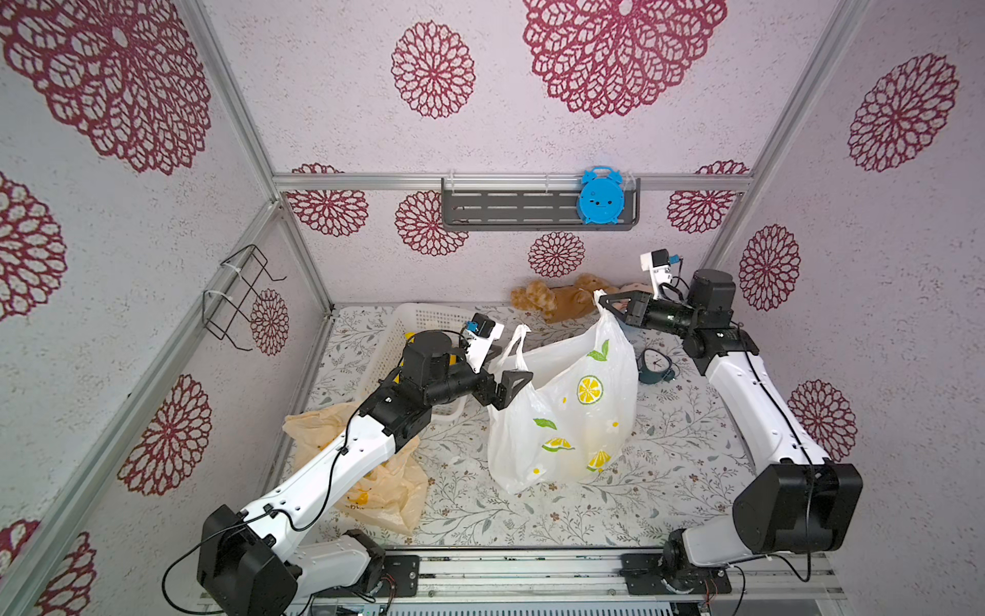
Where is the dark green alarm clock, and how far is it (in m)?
(658, 367), 1.038 m
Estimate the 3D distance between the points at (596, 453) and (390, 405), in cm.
49.6
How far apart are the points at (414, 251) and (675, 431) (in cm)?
86.6
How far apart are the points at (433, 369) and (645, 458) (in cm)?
62.6
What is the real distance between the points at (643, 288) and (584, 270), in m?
0.190
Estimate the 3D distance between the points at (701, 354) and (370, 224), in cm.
87.5
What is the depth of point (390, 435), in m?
0.511
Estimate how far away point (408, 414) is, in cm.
53.3
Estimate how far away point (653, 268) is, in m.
0.695
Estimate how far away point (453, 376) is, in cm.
61.4
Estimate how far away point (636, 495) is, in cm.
86.0
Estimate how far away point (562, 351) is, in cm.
80.4
